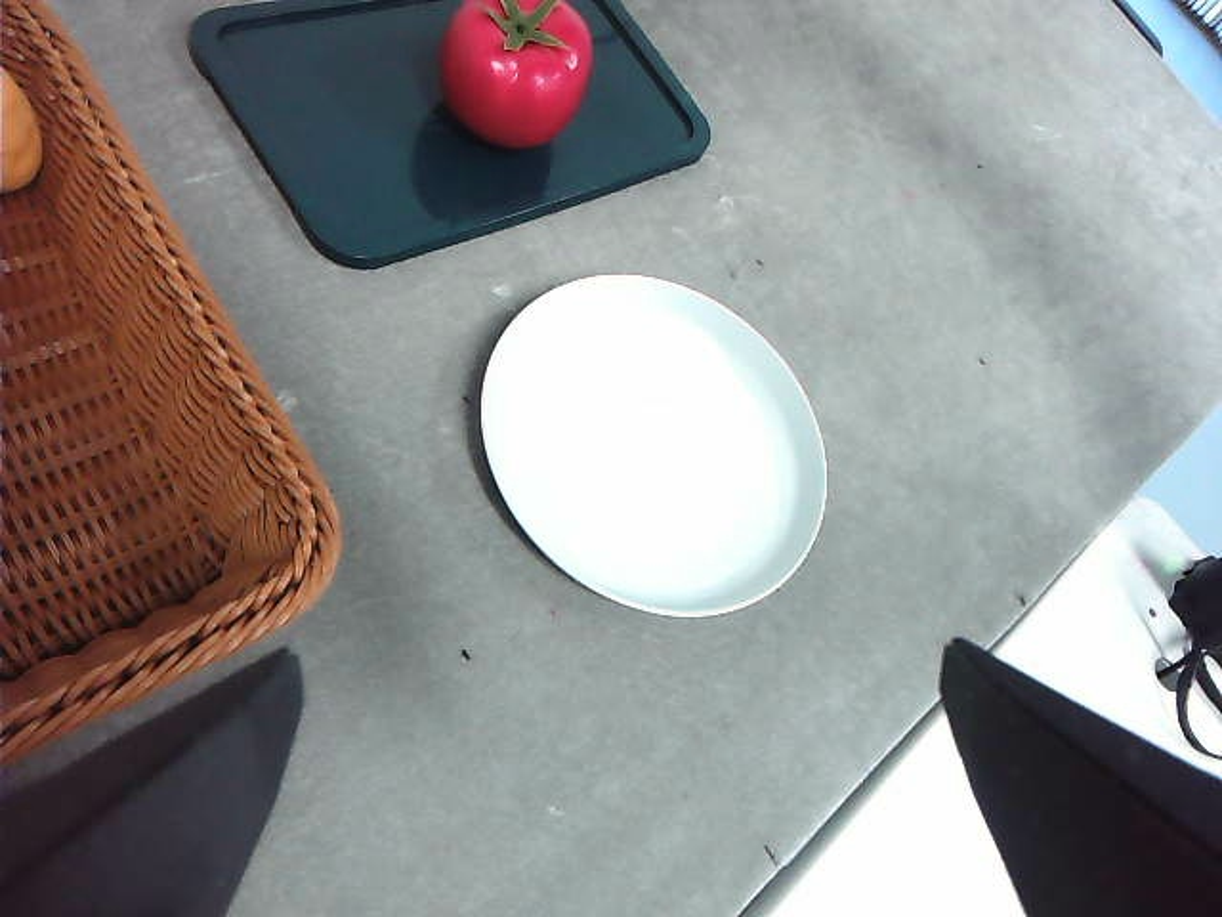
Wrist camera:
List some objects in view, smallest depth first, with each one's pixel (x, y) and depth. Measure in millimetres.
1. brown wicker basket: [161, 514], 342 mm
2. red tomato: [514, 73], 443 mm
3. white plate: [652, 444], 447 mm
4. dark green tray: [338, 102], 463 mm

